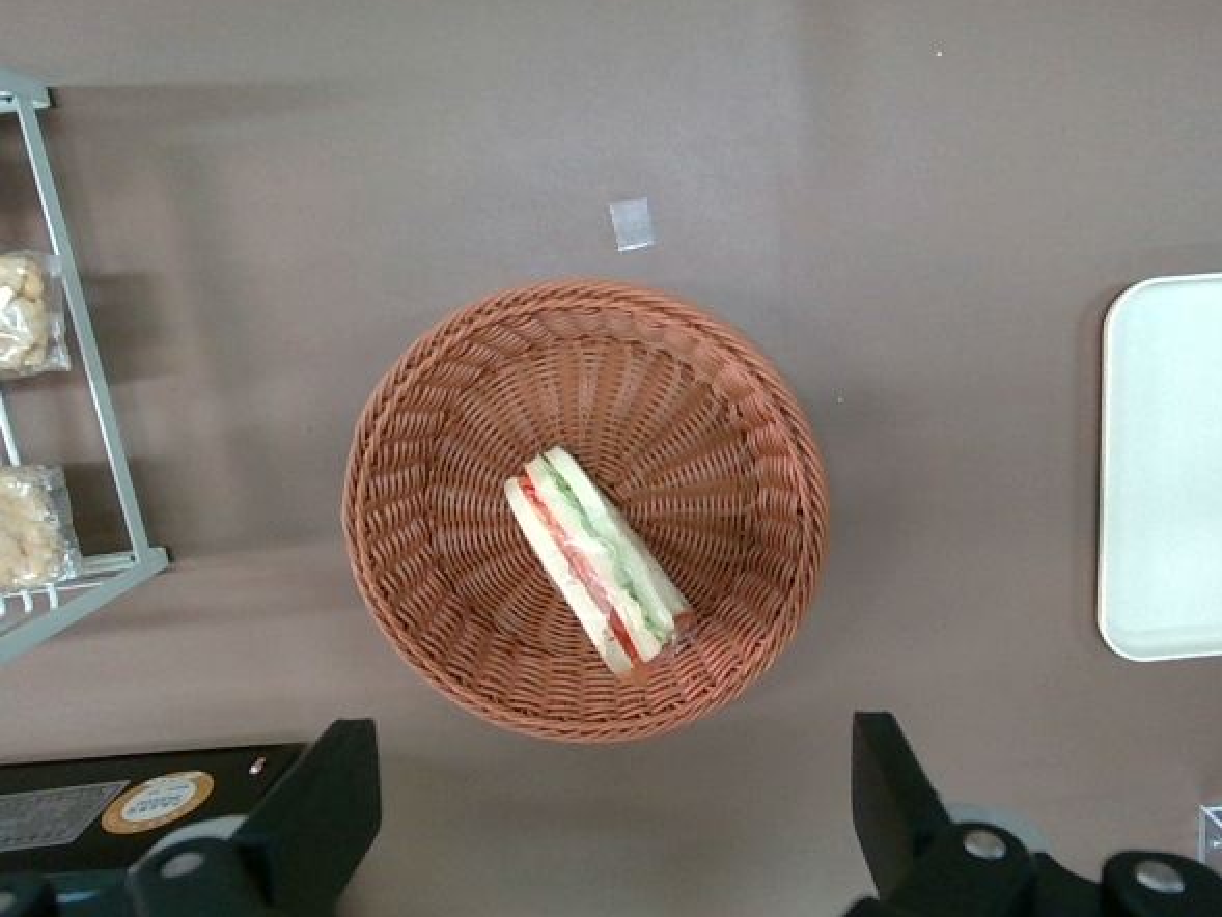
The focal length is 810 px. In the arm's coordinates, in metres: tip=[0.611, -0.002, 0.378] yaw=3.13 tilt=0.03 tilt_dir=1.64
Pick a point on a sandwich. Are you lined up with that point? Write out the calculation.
Sandwich: at (625, 598)
Going straight down, the gripper lands at: (646, 405)
Error right in the picture ≈ -0.012 m
Error up in the picture ≈ -0.092 m
Picture right, in the arm's axes = (cos(yaw), sin(yaw)) = (cos(3.13), sin(3.13)) = (-1.000, 0.012)
Picture up, in the arm's axes = (-sin(yaw), cos(yaw)) = (-0.012, -1.000)
Move = error right × picture right + error up × picture up = -0.012 × (-1.000, 0.012) + (-0.092) × (-0.012, -1.000) = (0.013, 0.092) m
Target = tip + move = (0.611, -0.002) + (0.013, 0.092) = (0.624, 0.090) m
Distance to move = √(0.013² + 0.092²) = 0.093 m
Lined up (within 0.02 m)? 0.093 ≥ 0.02, so no
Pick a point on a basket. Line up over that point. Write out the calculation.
Basket: at (619, 374)
Going straight down, the gripper lands at: (646, 405)
Error right in the picture ≈ -0.017 m
Error up in the picture ≈ 0.020 m
Picture right, in the arm's axes = (cos(yaw), sin(yaw)) = (cos(3.13), sin(3.13)) = (-1.000, 0.012)
Picture up, in the arm's axes = (-sin(yaw), cos(yaw)) = (-0.012, -1.000)
Move = error right × picture right + error up × picture up = -0.017 × (-1.000, 0.012) + 0.020 × (-0.012, -1.000) = (0.017, -0.020) m
Target = tip + move = (0.611, -0.002) + (0.017, -0.020) = (0.628, -0.022) m
Distance to move = √(0.017² + (-0.020)²) = 0.026 m
Lined up before the move (within 0.02 m)? 0.026 ≥ 0.02, so no
